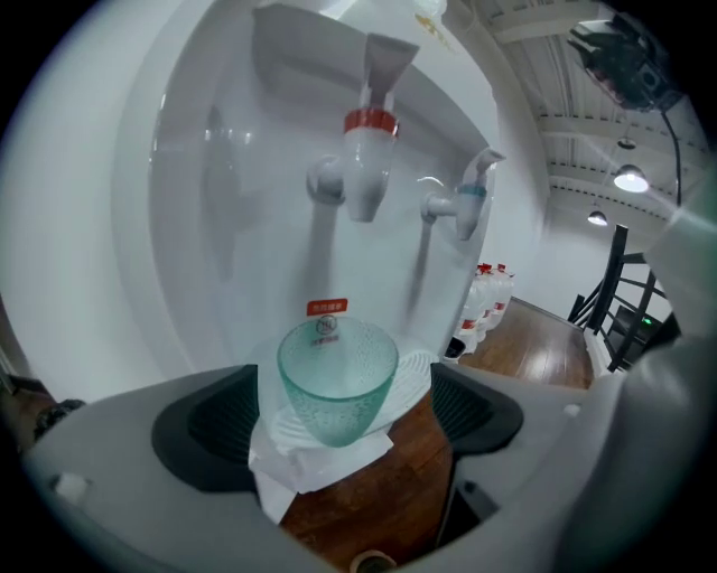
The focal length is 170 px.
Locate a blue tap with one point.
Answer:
(465, 207)

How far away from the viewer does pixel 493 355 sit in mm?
1100

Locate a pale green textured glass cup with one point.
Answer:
(334, 364)

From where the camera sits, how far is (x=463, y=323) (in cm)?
96.1

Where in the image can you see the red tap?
[369,158]

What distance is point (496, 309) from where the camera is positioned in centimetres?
128.2
